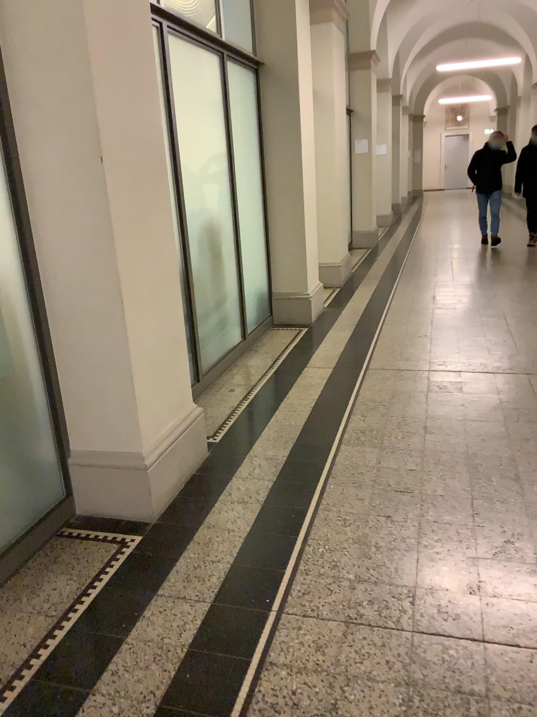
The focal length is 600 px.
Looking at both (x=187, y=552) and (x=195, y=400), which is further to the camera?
(x=195, y=400)

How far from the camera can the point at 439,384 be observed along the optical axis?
3701 millimetres

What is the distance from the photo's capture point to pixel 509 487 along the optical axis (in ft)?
8.15

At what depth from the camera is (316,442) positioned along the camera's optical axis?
3045mm

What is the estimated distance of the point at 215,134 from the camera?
398 centimetres

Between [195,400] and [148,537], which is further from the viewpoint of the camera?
[195,400]

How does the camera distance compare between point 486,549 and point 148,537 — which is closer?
point 486,549

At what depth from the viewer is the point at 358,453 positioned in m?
2.90

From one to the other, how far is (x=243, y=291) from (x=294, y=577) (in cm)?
294

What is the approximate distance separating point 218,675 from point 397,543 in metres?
0.83

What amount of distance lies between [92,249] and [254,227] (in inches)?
112

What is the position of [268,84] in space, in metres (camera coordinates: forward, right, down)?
(4.94, 0.01, -2.21)

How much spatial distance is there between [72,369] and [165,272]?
1.83 ft

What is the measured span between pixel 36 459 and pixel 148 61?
1615 mm

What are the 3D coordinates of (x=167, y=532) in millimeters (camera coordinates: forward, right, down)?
(2346, -392, 715)

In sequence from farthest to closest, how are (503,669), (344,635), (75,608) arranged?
(75,608) > (344,635) > (503,669)

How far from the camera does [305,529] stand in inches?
90.5

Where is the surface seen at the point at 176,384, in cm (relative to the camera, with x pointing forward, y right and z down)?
(266, -41, 15)

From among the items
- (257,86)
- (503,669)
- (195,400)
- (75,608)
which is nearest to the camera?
(503,669)

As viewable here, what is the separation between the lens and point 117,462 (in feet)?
7.91

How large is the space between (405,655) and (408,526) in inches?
25.1

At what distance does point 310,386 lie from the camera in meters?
3.80

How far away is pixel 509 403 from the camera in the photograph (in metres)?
3.34
